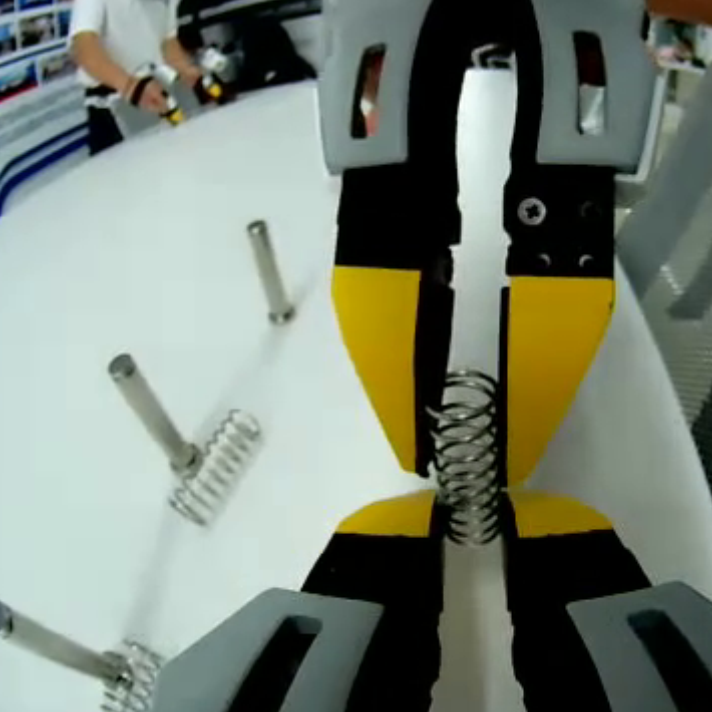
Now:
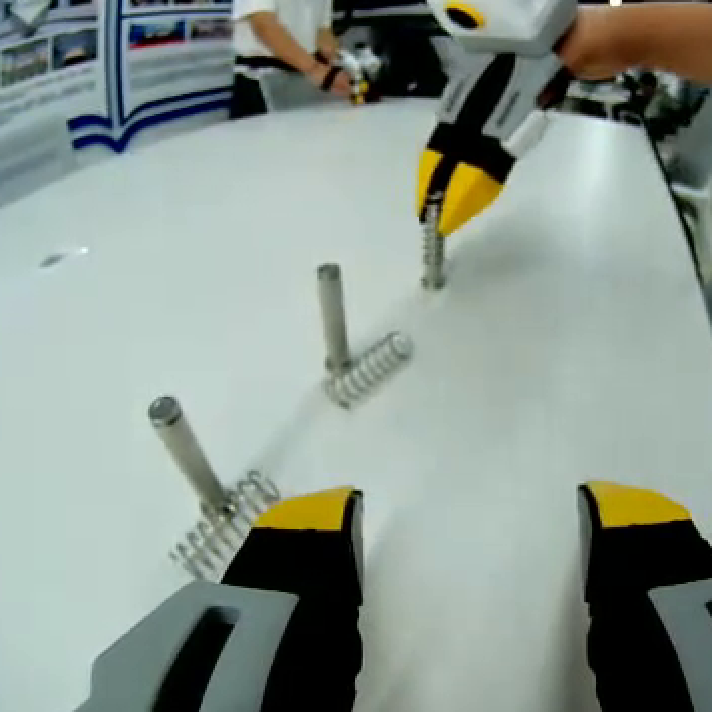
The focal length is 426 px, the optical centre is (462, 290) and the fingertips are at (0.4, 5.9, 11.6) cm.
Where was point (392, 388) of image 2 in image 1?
[251, 478]
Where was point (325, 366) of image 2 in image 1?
[172, 471]
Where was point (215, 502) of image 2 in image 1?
[109, 672]
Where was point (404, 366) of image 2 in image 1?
[258, 446]
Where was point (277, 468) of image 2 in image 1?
[152, 624]
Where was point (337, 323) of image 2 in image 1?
[164, 421]
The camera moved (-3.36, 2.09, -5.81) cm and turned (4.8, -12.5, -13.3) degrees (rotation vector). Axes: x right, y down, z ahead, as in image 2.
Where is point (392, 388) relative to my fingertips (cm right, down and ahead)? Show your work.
Match in image 1: (251, 478)
Lens distortion: too large to triangulate
Depth by eye ≈ 20.9 cm
Right of the camera = (x − centre x) × depth / focal length = (392 − 462) × 20.9 / 426 = -3.4 cm
Down from the camera = (y − centre y) × depth / focal length = (388 − 290) × 20.9 / 426 = 4.8 cm
From the fingertips = (right, down, depth) − fingertips = (-3.4, 4.8, 20.9) − (0.4, 5.9, 11.6) = (-3.8, -1.1, 9.3) cm
Between the fingers? no
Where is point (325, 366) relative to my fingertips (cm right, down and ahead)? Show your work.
Match in image 1: (172, 471)
Lens distortion: too large to triangulate
Depth by eye ≈ 21.4 cm
Right of the camera ≈ -7.2 cm
Down from the camera ≈ 4.0 cm
From the fingertips = (right, down, depth) − fingertips = (-7.2, 4.0, 21.4) − (0.4, 5.9, 11.6) = (-7.6, -1.9, 9.8) cm
Between the fingers? no
